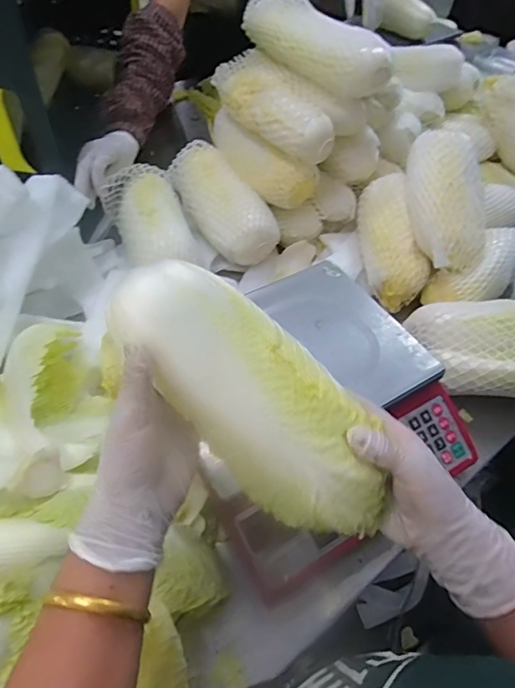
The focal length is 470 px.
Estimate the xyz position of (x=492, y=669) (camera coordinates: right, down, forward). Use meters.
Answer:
(0.122, 0.168, 0.245)

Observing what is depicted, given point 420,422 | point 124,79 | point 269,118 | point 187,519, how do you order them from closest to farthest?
point 187,519 → point 420,422 → point 269,118 → point 124,79

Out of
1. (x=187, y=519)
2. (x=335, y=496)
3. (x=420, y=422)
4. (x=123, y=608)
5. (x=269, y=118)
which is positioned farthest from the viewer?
(x=269, y=118)

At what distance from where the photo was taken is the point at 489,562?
0.316 metres

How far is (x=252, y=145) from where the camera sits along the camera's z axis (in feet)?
2.419

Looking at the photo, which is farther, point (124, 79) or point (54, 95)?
point (54, 95)

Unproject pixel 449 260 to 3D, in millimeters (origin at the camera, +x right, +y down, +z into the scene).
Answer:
(275, -119, 676)

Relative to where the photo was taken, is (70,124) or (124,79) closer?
(124,79)

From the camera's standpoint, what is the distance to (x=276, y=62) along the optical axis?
0.716 m

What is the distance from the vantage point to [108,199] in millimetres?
727

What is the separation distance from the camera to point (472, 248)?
0.696m

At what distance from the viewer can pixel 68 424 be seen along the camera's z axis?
517mm

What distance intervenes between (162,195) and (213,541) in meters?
0.494

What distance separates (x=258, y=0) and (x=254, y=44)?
0.058 meters

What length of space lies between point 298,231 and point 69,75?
0.697 metres

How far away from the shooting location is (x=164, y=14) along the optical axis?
0.814 meters

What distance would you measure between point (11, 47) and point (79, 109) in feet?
1.938

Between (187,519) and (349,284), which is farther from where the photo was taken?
(349,284)

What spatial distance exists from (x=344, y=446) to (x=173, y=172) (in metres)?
0.628

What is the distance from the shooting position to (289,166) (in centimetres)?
71.2

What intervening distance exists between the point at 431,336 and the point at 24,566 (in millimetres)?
524

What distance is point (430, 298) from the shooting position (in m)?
0.731

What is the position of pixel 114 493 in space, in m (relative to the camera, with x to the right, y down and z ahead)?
(-0.087, 0.091, 0.286)
